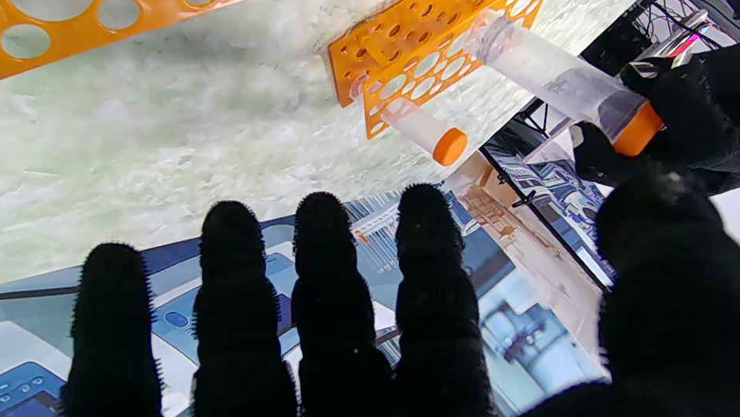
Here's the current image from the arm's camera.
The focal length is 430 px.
**Question:** What's the range from the camera to pixel (94, 318)? Measure in centimeters. Digits only.
**Answer:** 9.2

**Question:** Can you see a tube? (yes/no)
**Answer:** Yes.

**Question:** What's the camera's distance to pixel (490, 291)? Measure in centimeters. Digits only.
**Answer:** 120.2

